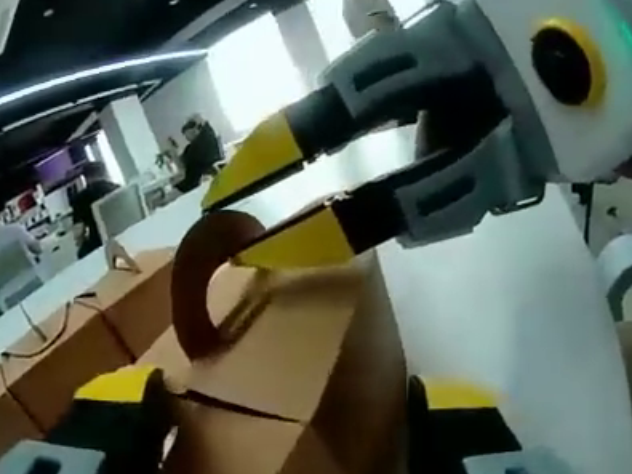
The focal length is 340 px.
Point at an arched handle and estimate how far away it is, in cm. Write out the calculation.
Position in the image: (192, 292)
Edge pixels: (185, 355), (229, 212)
Size in pixels = sqrt((229 - 185)^2 + (355 - 212)^2) = 150 px
Real size ≈ 5.7 cm
Depth = focal length * real size / size in pixels = 340 * 5.7 / 150 = 12.9 cm
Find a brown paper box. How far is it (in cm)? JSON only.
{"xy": [277, 348], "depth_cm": 10.9}
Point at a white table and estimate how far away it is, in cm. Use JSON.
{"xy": [509, 292], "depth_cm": 19.2}
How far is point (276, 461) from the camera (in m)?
0.071
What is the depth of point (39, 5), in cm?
176.0
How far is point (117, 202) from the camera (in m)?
2.046
